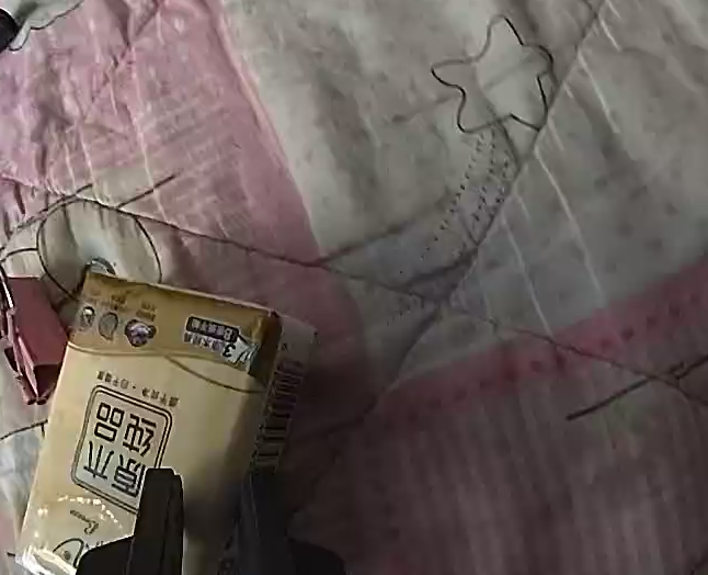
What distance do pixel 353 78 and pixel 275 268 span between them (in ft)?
0.168

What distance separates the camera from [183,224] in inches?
6.63

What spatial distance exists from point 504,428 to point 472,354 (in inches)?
0.66

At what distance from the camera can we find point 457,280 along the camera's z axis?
14.5 cm

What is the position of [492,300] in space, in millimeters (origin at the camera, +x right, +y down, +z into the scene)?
(30, 2, 142)

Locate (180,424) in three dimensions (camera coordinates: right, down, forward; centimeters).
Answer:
(-3.3, 2.6, 12.5)

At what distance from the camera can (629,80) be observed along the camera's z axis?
5.60 inches

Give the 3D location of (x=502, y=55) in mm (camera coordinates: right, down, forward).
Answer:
(37, -55, 153)

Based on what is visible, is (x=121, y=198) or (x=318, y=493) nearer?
(x=318, y=493)

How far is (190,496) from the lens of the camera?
0.405 feet

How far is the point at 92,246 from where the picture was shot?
0.578 ft

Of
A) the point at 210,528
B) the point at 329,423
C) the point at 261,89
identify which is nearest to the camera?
the point at 210,528

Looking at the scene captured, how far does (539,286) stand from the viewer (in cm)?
13.9

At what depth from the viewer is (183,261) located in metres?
0.166

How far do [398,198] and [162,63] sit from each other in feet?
0.273

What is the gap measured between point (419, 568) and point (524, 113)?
3.99 inches

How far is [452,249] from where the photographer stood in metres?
0.147

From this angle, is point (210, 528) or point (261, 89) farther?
point (261, 89)

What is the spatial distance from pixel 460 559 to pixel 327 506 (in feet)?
0.104

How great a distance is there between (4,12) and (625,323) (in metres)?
0.223

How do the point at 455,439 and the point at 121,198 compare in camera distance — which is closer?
the point at 455,439

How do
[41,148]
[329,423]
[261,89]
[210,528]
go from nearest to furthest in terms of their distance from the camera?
[210,528], [329,423], [261,89], [41,148]

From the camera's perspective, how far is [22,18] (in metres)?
0.211
